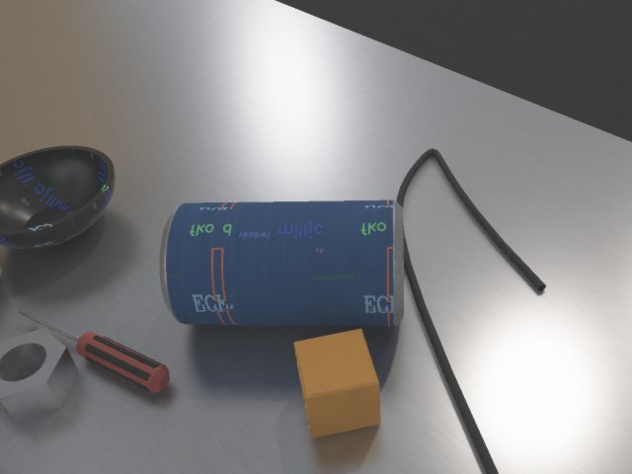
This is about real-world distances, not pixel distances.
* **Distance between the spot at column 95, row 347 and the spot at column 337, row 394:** 13.7 cm
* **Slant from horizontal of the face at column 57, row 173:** 52 deg
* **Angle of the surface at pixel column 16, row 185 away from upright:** 36 deg
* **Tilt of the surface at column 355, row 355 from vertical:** 90 deg
